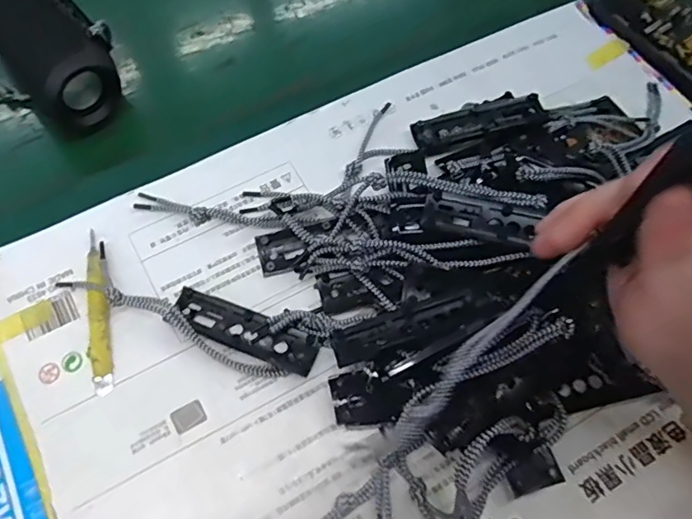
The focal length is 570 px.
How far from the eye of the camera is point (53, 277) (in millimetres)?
370

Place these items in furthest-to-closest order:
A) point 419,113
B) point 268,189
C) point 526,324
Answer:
point 419,113
point 268,189
point 526,324

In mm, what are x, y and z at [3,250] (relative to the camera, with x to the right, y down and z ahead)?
(-239, -6, 371)

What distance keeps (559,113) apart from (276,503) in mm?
348

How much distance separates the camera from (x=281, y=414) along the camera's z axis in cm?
34.9

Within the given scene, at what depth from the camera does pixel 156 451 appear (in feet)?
1.090

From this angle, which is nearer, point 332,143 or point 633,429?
point 633,429

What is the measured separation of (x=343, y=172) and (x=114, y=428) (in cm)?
23.8

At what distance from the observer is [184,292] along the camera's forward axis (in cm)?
37.6

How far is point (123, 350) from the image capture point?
0.355 metres

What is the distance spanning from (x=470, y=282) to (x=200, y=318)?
0.173 m

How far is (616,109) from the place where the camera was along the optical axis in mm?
476

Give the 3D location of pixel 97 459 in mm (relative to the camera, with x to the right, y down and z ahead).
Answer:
(-149, 120, 328)

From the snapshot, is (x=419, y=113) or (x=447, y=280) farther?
(x=419, y=113)

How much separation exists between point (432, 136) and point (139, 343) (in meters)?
0.261

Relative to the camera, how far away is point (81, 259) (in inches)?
14.87

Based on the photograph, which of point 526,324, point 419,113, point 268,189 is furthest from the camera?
point 419,113

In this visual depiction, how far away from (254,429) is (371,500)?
0.079m

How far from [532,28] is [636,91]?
0.097 m

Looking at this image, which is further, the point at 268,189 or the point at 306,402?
the point at 268,189

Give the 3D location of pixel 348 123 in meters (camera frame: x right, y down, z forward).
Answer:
(0.000, -0.107, 0.448)

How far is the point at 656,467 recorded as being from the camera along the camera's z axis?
0.357 m

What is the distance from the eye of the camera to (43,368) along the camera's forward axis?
0.345 metres
